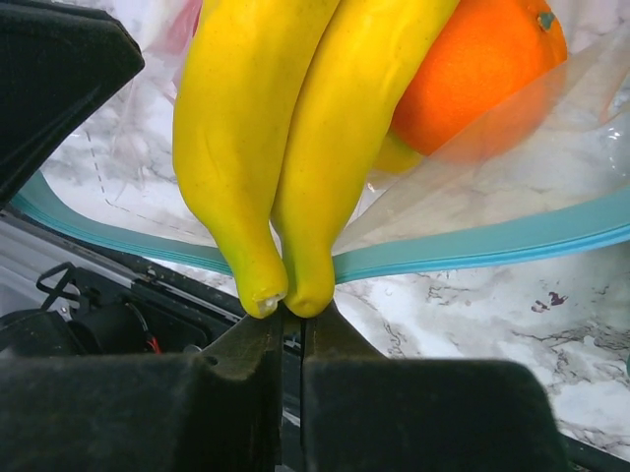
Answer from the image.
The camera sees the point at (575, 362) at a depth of 25 centimetres.
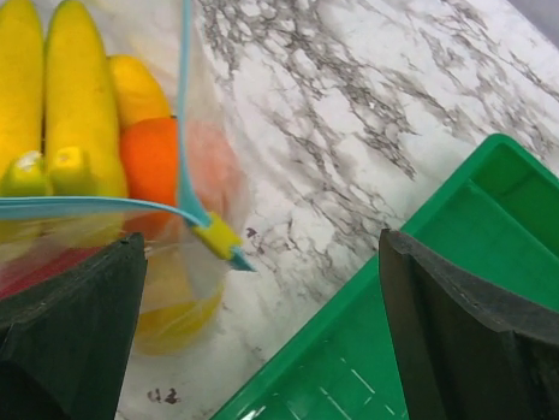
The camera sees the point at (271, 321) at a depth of 36 centimetres.
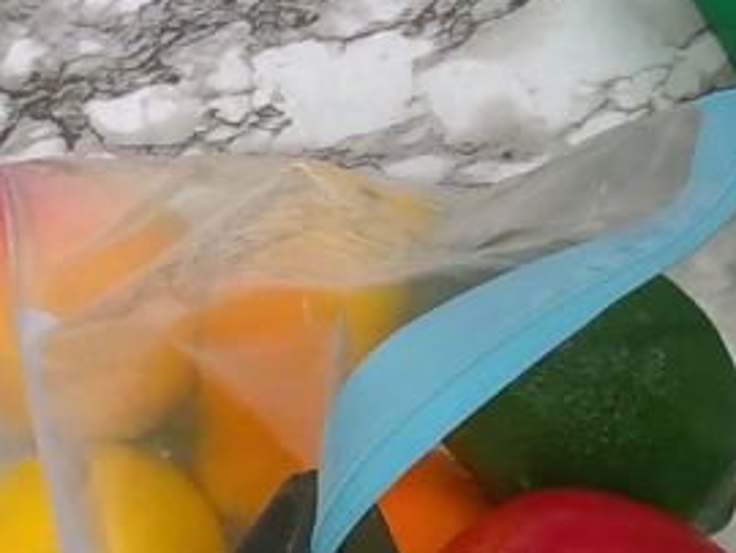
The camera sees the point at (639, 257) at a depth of 13 centimetres.
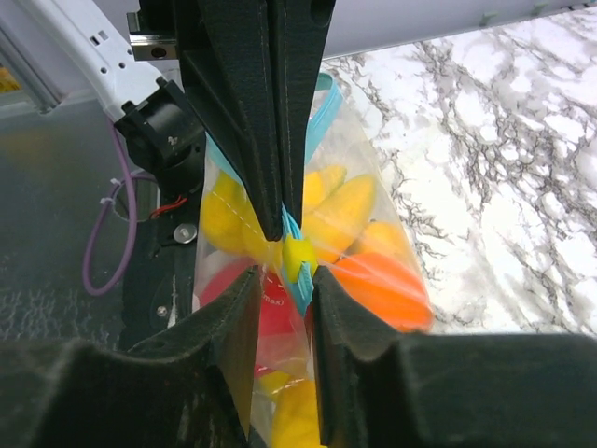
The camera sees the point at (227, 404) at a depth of 8 centimetres.
